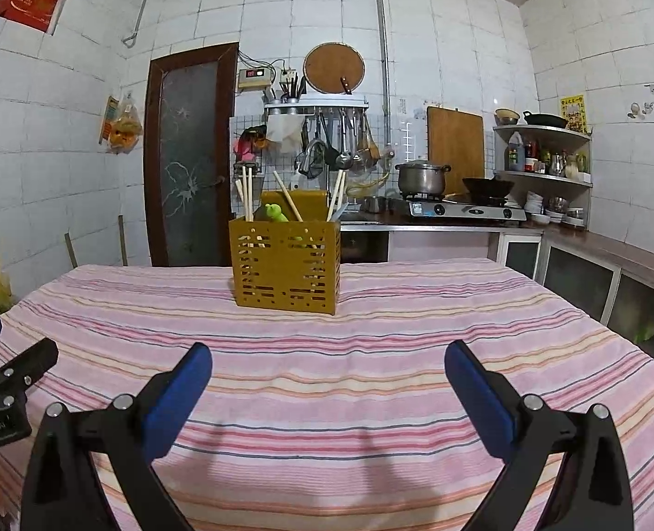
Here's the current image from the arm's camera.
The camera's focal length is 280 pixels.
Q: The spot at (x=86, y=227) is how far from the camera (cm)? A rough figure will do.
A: 123 centimeters
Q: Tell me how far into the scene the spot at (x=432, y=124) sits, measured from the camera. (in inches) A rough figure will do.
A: 61 inches
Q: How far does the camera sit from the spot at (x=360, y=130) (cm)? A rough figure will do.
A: 151 centimeters
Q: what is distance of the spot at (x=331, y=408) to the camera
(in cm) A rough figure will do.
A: 22 centimeters
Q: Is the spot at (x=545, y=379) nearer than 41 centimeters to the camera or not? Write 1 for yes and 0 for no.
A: 1
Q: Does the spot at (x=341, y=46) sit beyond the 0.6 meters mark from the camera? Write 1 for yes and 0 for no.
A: 1
